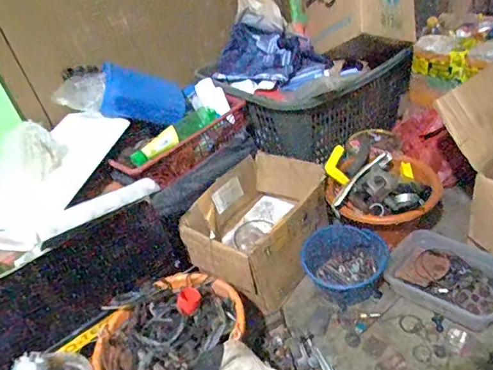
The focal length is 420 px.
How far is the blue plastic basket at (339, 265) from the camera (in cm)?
94.8
